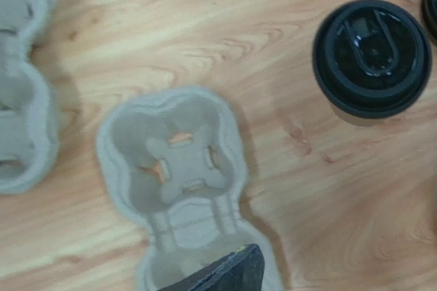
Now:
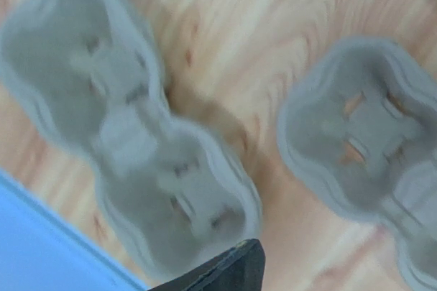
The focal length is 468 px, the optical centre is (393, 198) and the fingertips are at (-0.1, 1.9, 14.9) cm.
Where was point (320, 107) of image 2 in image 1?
[153, 123]
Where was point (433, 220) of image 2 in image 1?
[186, 246]
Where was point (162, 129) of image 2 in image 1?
[9, 64]
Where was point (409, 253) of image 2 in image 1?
[152, 262]
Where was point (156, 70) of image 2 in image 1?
[38, 23]
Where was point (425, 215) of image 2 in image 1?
[182, 238]
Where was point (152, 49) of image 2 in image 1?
[47, 9]
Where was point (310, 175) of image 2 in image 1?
[110, 163]
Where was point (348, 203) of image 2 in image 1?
[127, 199]
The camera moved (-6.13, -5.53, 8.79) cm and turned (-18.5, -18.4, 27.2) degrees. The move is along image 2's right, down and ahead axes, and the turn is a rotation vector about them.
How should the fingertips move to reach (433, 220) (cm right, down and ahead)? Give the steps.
Match in image 1: (186, 246)
Lens distortion: small
With the camera's turn undone = (186, 246) rotated by (18.5, 18.4, -27.2) degrees = (351, 149)
Shift in x = 351 - 433 = -82 px
Pixels from centre = 351 - 393 = -42 px
Depth = (focal length * move right - pixels from centre * move ahead) / shift = (468 * (-6.13) - (-42) * 8.79) / (-82) = (-2868.84 - (-369.18)) / (-82) = -2499.66 / (-82) = 30.5 cm
Right of the camera = (x - centre x) * depth / focal length = (433 - 393) * 30.5 / 468 = 2.6 cm
Down from the camera = (y - centre y) * depth / focal length = (220 - 198) * 30.5 / 468 = 1.4 cm
Offset = (right, down, depth) - fingertips = (2.6, 1.4, 30.5) - (-0.1, 1.9, 14.9) = (2.7, -0.5, 15.6) cm
Between the fingers? no
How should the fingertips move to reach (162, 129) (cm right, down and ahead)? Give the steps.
Match in image 1: (9, 64)
Lens distortion: small
With the camera's turn undone = (9, 64) rotated by (18.5, 18.4, -27.2) degrees = (144, 78)
Shift in y = 78 - 129 = -51 px
Pixels from centre = 78 - 198 = -120 px
Depth = (focal length * move down - pixels from centre * move ahead) / shift = (468 * (-5.53) - (-120) * 8.79) / (-51) = (-2588.04 - (-1054.8)) / (-51) = -1533.24 / (-51) = 30.1 cm
Right of the camera = (x - centre x) * depth / focal length = (162 - 393) * 30.1 / 468 = -14.9 cm
Down from the camera = (y - centre y) * depth / focal length = (129 - 198) * 30.1 / 468 = -4.4 cm
Offset = (right, down, depth) - fingertips = (-14.9, -4.4, 30.1) - (-0.1, 1.9, 14.9) = (-14.8, -6.3, 15.2) cm
Between the fingers? no
